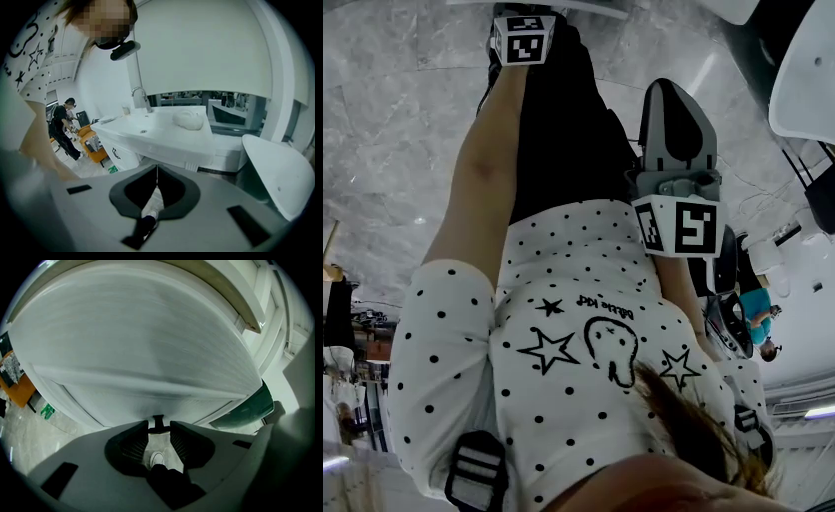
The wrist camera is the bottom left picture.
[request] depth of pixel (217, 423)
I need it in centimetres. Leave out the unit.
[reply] 71.5
